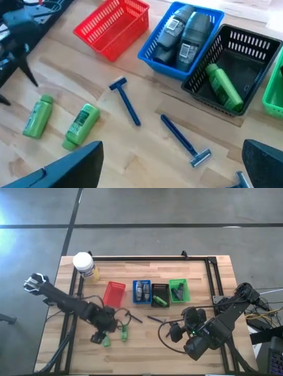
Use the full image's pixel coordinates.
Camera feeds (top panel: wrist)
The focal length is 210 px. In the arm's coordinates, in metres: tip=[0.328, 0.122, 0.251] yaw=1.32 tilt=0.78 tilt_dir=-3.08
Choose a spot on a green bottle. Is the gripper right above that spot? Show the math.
Green bottle: at (224, 84)
Where the gripper would land: (212, 185)
Error right in the picture ≈ 0.036 m
Error up in the picture ≈ 0.160 m
Picture right, in the arm's axes = (cos(yaw), sin(yaw)) = (cos(1.32), sin(1.32)) = (0.248, 0.969)
Picture up, in the arm's axes = (-sin(yaw), cos(yaw)) = (-0.969, 0.248)
Move = error right · picture right + error up · picture up = 0.036 · (0.248, 0.969) + 0.160 · (-0.969, 0.248) = (-0.146, 0.075) m
Target = tip + move = (0.328, 0.122) + (-0.146, 0.075) = (0.182, 0.197) m
Distance to move = √((-0.146)² + 0.075²) = 0.164 m
Lined up (within 0.02 m)? 0.164 ≥ 0.02, so no
